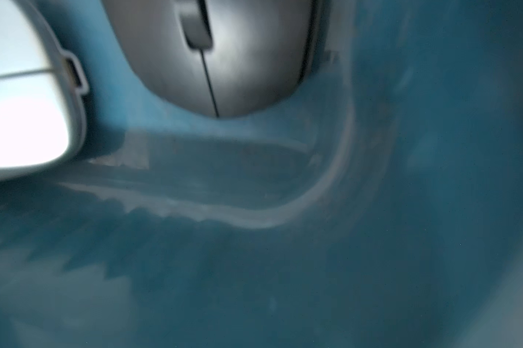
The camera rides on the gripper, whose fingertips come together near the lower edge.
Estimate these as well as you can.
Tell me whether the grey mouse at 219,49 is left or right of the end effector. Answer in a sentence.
With respect to the fingers, the grey mouse at 219,49 is located on the left.

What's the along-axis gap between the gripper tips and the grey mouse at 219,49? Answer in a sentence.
The grey mouse at 219,49 lies ahead of the gripper tips, along the gripper axis, by 0.8 cm.

